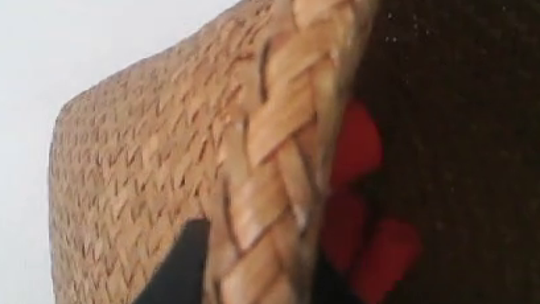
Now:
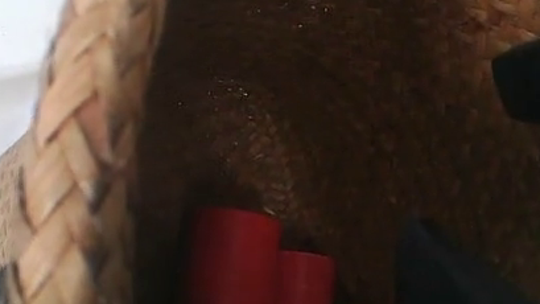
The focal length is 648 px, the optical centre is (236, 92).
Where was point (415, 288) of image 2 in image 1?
on the gripper
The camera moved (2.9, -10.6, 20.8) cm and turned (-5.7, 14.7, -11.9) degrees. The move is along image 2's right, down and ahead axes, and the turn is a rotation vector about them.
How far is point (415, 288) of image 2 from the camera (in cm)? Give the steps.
Match in image 1: it moves with the camera, so can't triangulate
Depth ≈ 10.3 cm
